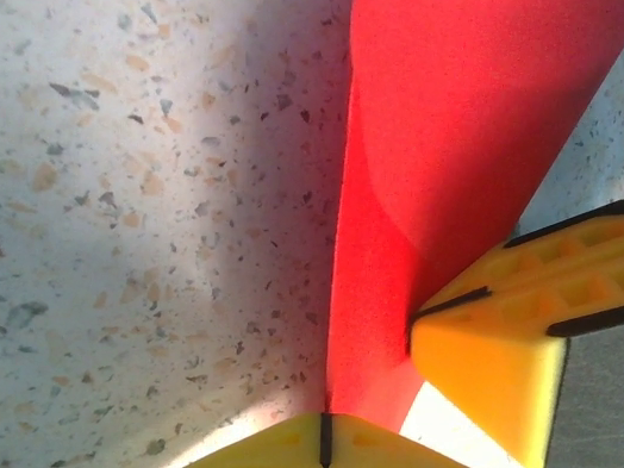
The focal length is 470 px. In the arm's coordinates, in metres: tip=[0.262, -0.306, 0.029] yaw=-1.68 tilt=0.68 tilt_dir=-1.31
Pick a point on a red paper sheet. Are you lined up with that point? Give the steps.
Red paper sheet: at (475, 79)
Spot straight below the gripper: (278, 401)
Error right in the picture ≈ 0.056 m
Error up in the picture ≈ 0.075 m
Picture right, in the arm's axes = (cos(yaw), sin(yaw)) = (cos(-1.68), sin(-1.68)) = (-0.109, -0.994)
Picture up, in the arm's axes = (-sin(yaw), cos(yaw)) = (0.994, -0.109)
Move = error right * picture right + error up * picture up = 0.056 * (-0.109, -0.994) + 0.075 * (0.994, -0.109) = (0.068, -0.064) m
Goal = tip + move = (0.262, -0.306) + (0.068, -0.064) = (0.330, -0.370) m
Length of the move = sqrt(0.068^2 + (-0.064)^2) = 0.093 m
Lined up (within 0.02 m)? 0.093 >= 0.02, so no
